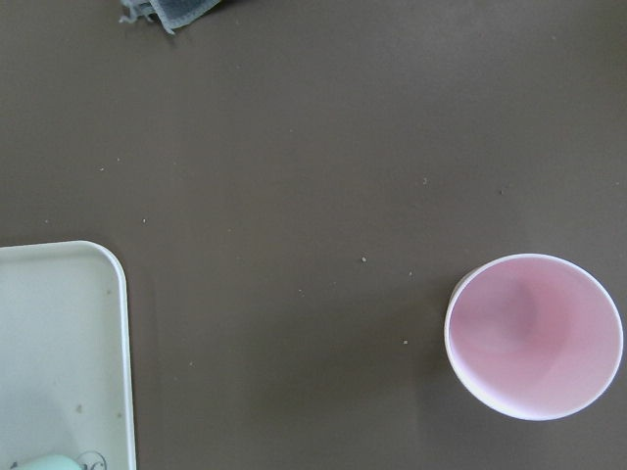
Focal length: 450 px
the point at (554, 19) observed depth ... 29 cm
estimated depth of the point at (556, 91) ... 28 cm
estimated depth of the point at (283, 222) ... 32 cm
